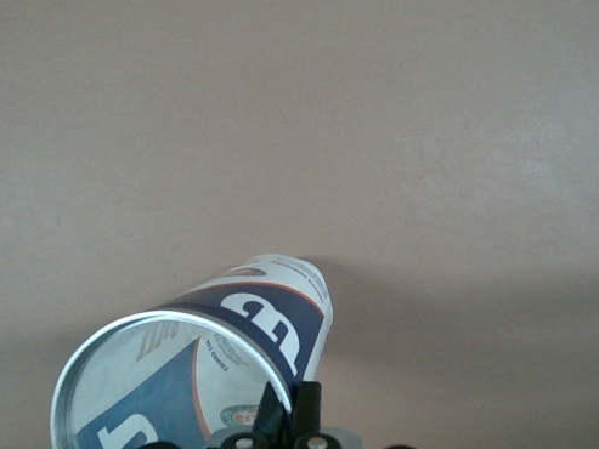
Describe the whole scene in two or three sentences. A can with a white and dark blue label lies against a plain, brownish-beige surface, with a soft shadow beside it. Dark gripper parts are visible at the bottom edge of the photo, next to the can. The rest of the view is empty.
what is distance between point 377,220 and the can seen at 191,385 0.209 meters
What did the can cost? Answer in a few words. Can't tell from the photo.
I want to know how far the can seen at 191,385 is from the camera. 0.194 meters
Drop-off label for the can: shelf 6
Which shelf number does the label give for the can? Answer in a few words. Shelf 6
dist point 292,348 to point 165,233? 0.237 meters
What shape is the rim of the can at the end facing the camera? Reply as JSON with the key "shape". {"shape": "round"}
